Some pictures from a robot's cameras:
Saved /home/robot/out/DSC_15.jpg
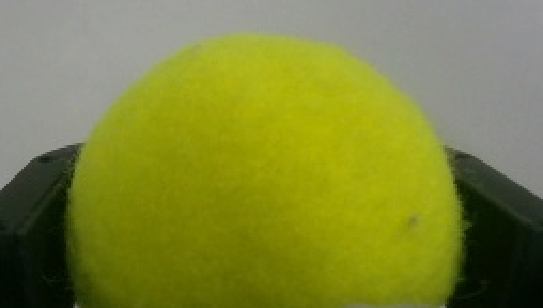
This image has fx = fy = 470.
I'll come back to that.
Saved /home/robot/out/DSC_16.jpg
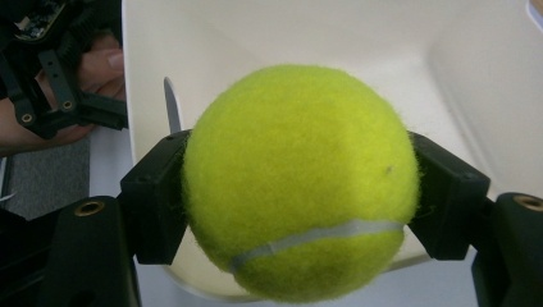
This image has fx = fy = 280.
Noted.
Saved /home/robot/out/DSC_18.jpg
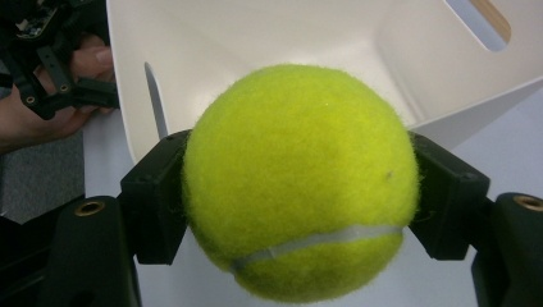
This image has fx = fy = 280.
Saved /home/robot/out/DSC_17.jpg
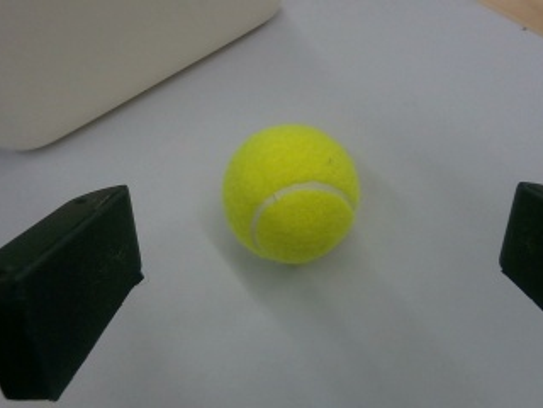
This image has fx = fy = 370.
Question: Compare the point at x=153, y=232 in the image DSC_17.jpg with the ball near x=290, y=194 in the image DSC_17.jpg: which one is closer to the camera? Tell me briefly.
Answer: The ball near x=290, y=194 in the image DSC_17.jpg, it seems.

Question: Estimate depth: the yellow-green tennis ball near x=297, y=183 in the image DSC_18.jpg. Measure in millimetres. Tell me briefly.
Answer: Roughly 63 mm from the viewpoint.

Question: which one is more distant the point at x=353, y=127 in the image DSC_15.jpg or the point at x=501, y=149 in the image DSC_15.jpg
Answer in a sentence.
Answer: It's the point at x=501, y=149 in the image DSC_15.jpg.

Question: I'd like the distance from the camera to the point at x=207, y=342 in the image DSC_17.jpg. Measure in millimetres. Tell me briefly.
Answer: 183 mm.

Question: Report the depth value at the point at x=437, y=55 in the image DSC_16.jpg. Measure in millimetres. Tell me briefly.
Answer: Close to 286 mm.

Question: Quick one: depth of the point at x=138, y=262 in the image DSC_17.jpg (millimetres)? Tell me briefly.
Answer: Estimated at 91 mm.

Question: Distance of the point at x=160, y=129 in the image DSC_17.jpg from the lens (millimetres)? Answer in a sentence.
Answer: I'd estimate 255 mm.

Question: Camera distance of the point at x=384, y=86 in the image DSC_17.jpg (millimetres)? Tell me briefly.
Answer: Approximately 262 mm.

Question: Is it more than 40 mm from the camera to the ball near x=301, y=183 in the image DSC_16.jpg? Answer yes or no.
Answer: yes

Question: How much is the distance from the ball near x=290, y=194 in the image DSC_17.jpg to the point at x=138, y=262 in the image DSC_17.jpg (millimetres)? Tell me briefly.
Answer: Around 76 mm, point to point.

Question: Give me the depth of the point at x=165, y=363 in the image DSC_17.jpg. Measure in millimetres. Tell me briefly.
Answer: Roughly 180 mm.

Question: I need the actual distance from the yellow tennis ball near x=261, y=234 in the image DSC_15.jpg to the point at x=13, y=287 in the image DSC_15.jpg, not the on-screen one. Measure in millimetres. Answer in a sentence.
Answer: I get 40 mm.

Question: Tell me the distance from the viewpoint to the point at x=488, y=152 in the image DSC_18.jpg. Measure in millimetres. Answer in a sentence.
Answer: It's about 274 mm away.

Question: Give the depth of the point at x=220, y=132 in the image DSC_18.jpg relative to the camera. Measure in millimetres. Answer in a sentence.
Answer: The point at x=220, y=132 in the image DSC_18.jpg sits about 70 mm away.

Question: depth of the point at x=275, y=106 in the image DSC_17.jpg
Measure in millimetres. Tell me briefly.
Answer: Estimated at 259 mm.

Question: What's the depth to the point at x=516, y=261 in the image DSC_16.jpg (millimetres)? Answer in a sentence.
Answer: It's roughly 54 mm from the lens.

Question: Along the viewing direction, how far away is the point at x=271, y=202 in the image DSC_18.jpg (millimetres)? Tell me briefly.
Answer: Estimated at 64 mm.

